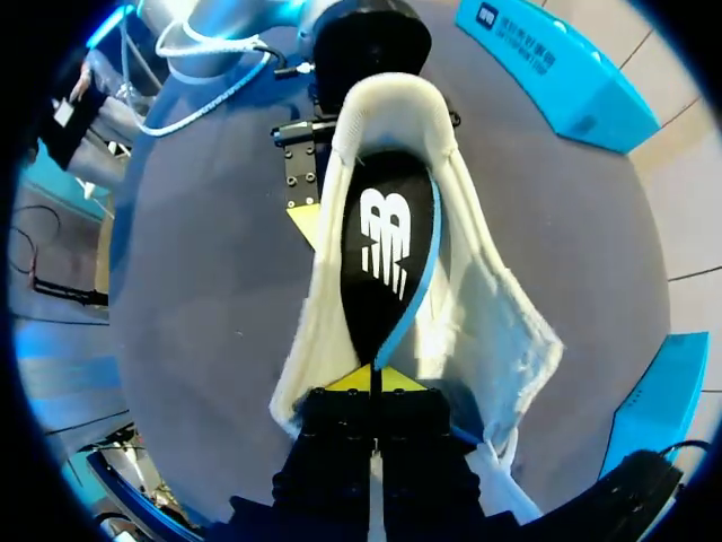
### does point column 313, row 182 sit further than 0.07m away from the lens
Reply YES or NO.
YES.

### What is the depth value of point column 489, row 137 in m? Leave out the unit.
0.202

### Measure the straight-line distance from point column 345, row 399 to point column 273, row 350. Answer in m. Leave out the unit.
0.105

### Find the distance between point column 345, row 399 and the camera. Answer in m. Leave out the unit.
0.083

